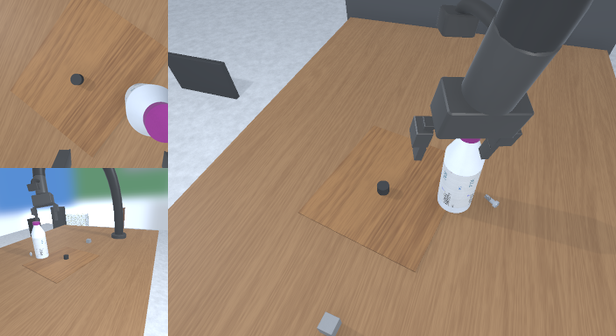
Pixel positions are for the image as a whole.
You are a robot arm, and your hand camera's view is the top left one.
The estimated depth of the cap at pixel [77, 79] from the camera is 27.3 cm.
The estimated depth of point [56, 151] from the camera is 30.8 cm.
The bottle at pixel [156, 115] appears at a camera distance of 10.4 cm.
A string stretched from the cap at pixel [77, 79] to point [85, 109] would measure 6.2 cm.
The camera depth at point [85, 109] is 28.7 cm.
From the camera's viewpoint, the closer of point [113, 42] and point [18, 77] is point [113, 42].
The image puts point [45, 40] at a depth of 30.7 cm.
